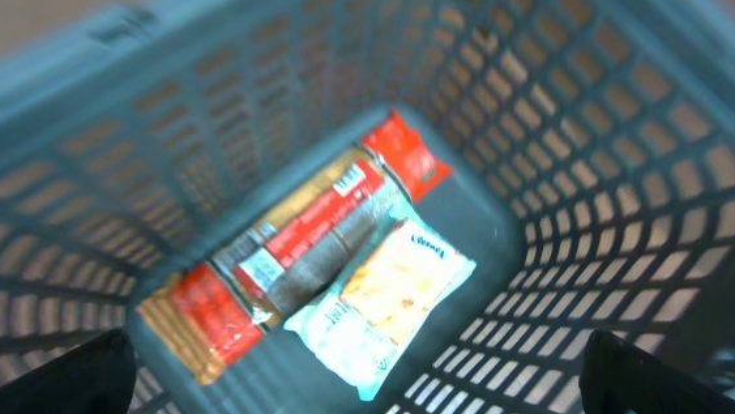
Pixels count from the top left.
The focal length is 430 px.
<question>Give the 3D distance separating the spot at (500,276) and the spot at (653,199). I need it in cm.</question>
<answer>Approximately 16.4 cm</answer>
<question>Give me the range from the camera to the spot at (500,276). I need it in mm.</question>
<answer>Approximately 439 mm</answer>
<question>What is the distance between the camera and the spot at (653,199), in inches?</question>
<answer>Approximately 12.3 in</answer>
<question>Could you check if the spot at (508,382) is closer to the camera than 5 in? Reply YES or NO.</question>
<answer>NO</answer>
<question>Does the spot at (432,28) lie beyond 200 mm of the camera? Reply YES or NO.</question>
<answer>YES</answer>
